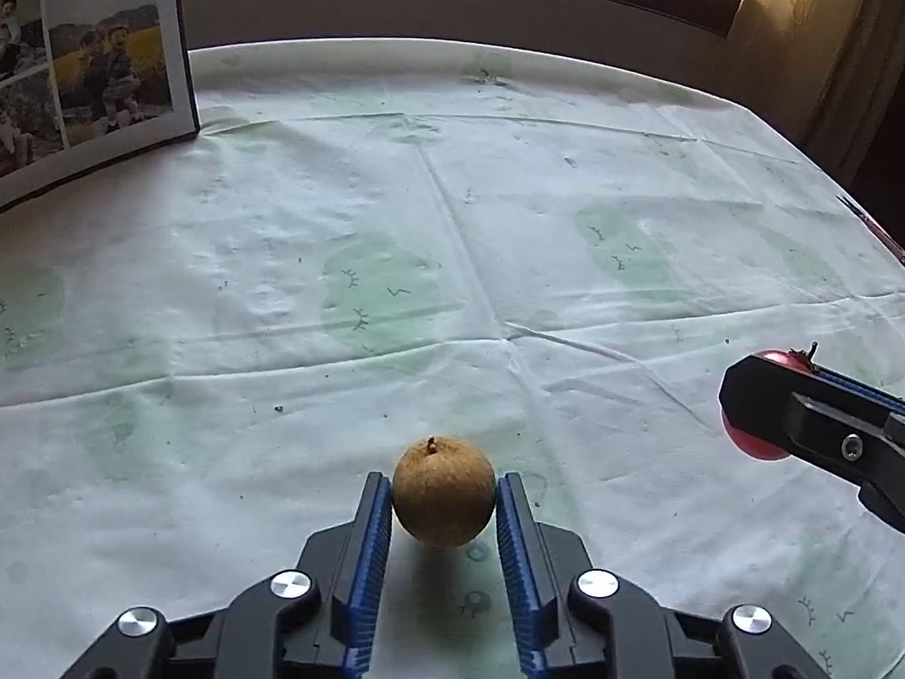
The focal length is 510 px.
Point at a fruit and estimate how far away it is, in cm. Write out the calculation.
Location: (442, 479)
Edges: (443, 436), (443, 547)
Apparent size = 547 − 436 = 111 px
Real size ≈ 2.8 cm
Depth = focal length × real size / apparent size = 510 × 2.8 / 111 = 12.9 cm
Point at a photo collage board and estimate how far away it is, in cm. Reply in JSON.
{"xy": [47, 72], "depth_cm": 18.3}
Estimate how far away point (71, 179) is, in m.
0.22
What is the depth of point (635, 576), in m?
0.13
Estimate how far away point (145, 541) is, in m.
0.12
